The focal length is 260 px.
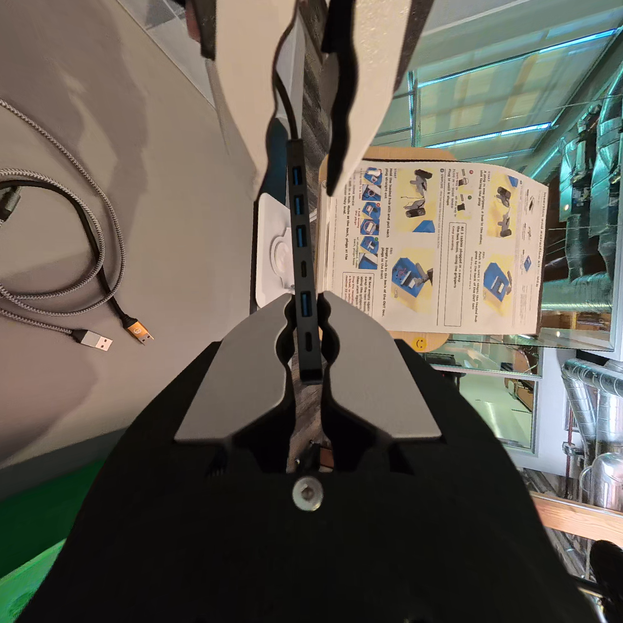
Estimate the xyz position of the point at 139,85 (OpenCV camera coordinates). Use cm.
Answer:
(-18.7, -24.6, 28.4)

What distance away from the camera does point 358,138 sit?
135 mm

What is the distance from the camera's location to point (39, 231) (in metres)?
0.216

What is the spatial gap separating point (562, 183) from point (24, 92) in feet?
16.598

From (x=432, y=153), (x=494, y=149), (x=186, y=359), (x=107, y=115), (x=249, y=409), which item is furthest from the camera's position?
(x=494, y=149)

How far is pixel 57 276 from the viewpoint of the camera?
0.751ft

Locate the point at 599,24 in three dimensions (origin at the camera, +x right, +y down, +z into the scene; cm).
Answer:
(293.7, -293.4, 266.9)

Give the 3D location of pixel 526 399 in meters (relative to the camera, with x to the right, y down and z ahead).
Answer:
(3.675, 1.498, 4.462)

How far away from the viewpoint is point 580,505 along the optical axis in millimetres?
2150

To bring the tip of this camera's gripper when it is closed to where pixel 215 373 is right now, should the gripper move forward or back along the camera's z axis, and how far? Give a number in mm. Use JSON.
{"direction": "back", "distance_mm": 63}

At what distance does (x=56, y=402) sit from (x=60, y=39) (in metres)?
0.313

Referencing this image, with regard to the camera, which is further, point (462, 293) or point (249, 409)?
point (462, 293)

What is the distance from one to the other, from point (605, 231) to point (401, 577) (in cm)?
402.9

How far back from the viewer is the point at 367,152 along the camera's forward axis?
43.7 centimetres

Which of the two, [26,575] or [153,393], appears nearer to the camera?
[26,575]

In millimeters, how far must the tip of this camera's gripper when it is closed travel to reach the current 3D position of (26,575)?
278

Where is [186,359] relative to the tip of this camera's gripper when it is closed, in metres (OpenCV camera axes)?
(-0.171, 0.073, 0.214)

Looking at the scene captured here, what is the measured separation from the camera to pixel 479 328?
0.439 metres

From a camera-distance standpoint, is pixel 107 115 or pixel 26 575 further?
pixel 107 115

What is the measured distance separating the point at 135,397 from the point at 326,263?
0.319m

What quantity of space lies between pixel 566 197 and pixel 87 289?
4942 millimetres

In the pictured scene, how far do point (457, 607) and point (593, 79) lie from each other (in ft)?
17.873

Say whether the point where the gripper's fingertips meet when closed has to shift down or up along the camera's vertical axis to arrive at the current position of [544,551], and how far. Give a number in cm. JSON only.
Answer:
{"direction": "down", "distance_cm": 4.9}

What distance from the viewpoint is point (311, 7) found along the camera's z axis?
231.6 centimetres

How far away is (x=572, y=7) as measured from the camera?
219.6cm

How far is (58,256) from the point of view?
228mm

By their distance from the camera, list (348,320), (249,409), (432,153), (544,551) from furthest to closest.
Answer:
(432,153) → (348,320) → (249,409) → (544,551)
